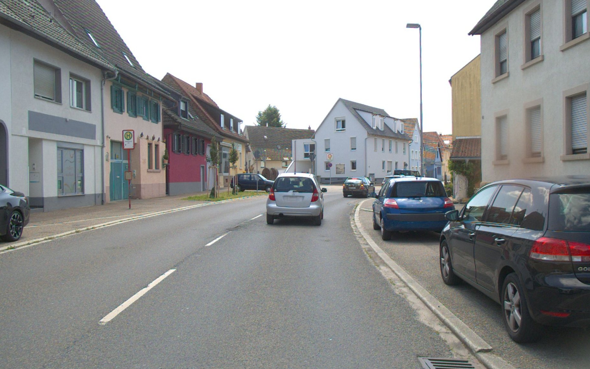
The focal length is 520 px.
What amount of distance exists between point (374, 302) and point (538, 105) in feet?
40.2

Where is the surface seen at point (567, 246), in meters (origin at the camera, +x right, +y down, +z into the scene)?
(2.34, 0.51, 4.41)

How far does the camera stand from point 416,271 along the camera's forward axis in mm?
8346

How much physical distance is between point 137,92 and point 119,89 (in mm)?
2365

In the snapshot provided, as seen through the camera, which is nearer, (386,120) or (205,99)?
(205,99)

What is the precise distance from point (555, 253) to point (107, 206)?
70.2 ft

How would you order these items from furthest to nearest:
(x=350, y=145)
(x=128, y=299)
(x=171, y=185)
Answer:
(x=350, y=145) > (x=171, y=185) > (x=128, y=299)

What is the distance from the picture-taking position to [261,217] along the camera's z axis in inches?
732

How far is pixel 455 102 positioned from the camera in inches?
1209

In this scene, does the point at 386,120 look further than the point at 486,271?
Yes

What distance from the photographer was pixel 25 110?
59.0 feet

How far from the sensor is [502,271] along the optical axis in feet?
17.2

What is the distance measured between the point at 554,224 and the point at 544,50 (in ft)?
42.6

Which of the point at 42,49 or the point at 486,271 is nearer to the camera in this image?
the point at 486,271

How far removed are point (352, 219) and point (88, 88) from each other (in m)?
13.0

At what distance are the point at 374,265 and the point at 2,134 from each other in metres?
13.8

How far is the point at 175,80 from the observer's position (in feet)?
153

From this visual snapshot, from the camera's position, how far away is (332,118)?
7263 centimetres

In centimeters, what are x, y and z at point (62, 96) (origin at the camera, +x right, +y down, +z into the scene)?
(-913, -329, 2038)

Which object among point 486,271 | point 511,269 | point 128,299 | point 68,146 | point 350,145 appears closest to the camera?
point 511,269

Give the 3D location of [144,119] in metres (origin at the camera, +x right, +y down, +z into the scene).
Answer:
(-8.63, -3.58, 29.81)

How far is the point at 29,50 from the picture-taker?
719 inches

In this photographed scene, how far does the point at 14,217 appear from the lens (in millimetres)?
11617
